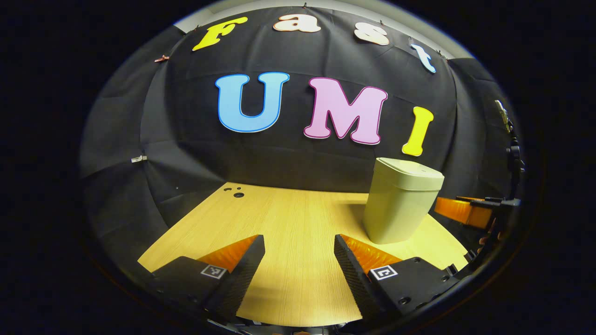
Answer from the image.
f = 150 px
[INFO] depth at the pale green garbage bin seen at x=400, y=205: 13.0 inches
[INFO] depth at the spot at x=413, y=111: 20.0 inches
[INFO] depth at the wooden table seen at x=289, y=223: 20.1 inches
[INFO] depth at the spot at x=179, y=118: 22.0 inches
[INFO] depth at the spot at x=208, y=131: 23.9 inches
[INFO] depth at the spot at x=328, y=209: 24.1 inches
